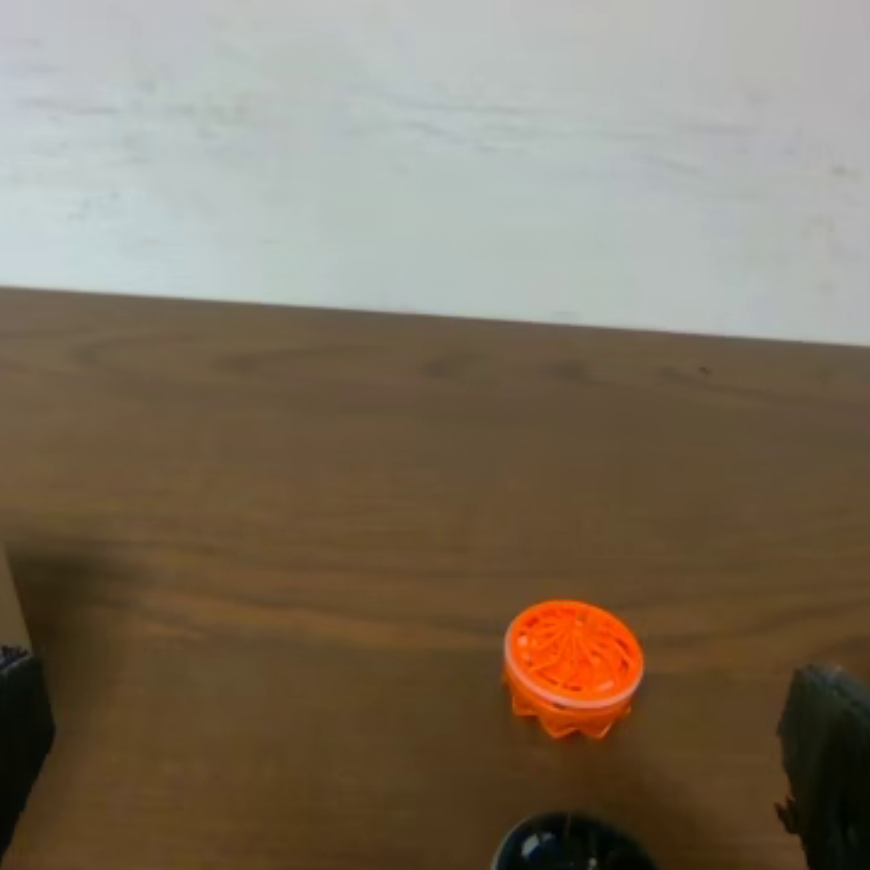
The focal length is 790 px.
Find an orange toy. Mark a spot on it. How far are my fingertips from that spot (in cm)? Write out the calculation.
Where the fingertips would meet: at (406, 719), depth ~ 9.5 cm
Orange toy: at (573, 651), depth ~ 29.5 cm
Ahead = object depth - fingertip depth = 29.5 - 9.5 = 20.0 cm
Right of the fingertips ~ 6.2 cm
Down from the fingertips ~ 4.8 cm
Total distance = sqrt(ahead**2 + right**2 + down**2) = sqrt(20.0**2 + 6.2**2 + 4.8**2) = 21.5 cm
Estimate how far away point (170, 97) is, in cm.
52.9
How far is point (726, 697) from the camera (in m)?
0.31
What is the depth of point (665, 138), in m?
0.53
